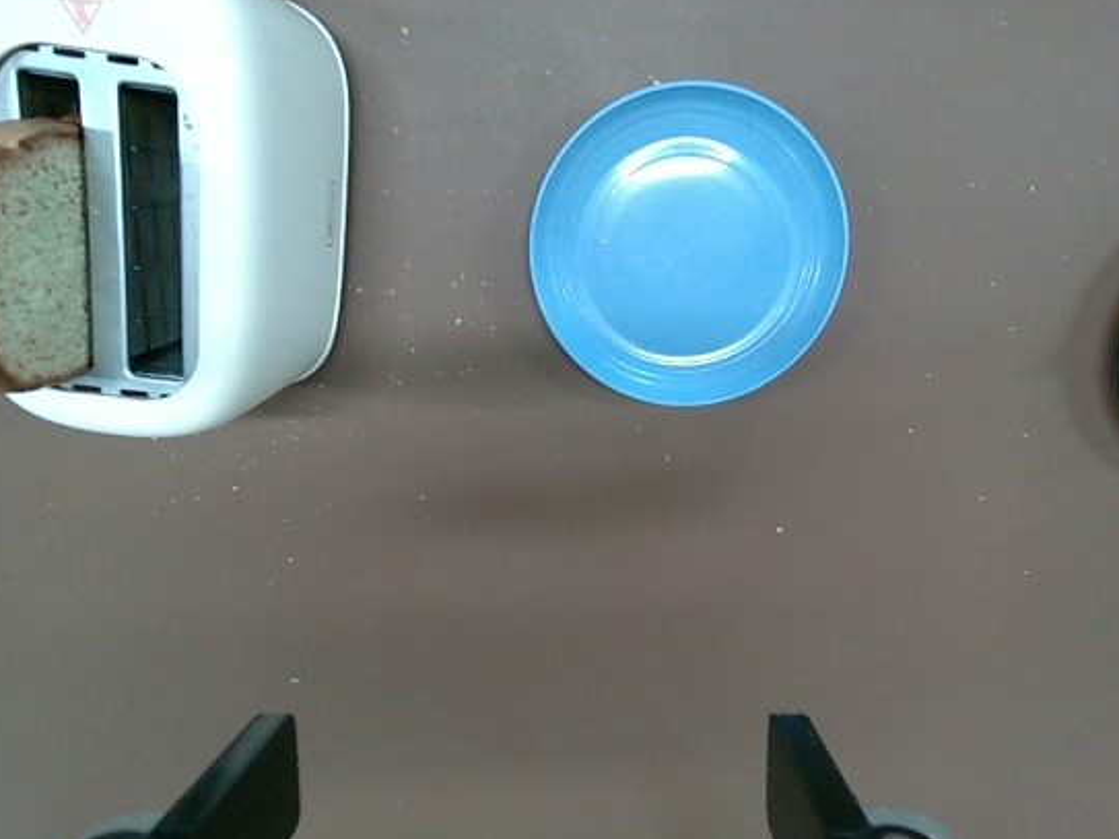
As the image shows it, is the bread slice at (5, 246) left or right of the toaster?
left
If the blue plate at (691, 233) is your reference, is the toaster up or down in this image?
up
Would the blue plate at (691, 233) be narrow enough for fingers opened to 0.11m? (Y/N)
N
Look at the bread slice. Is the blue plate at (691, 233) farther from the camera than that, or closer?
farther
Is the blue plate at (691, 233) to the right of the toaster or to the left of it, in the image?
right
